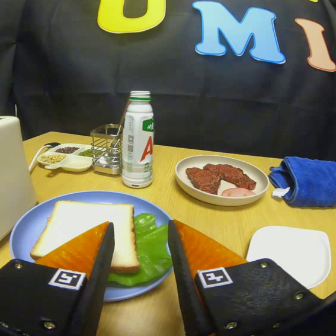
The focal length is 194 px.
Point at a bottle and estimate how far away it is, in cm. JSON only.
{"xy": [138, 142], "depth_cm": 35.6}
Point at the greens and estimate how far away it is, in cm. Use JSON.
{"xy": [151, 249], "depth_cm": 17.8}
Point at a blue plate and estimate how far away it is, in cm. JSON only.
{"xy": [28, 234], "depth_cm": 19.8}
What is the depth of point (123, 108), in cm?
70.6
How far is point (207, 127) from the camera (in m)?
0.67
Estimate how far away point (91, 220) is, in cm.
19.4
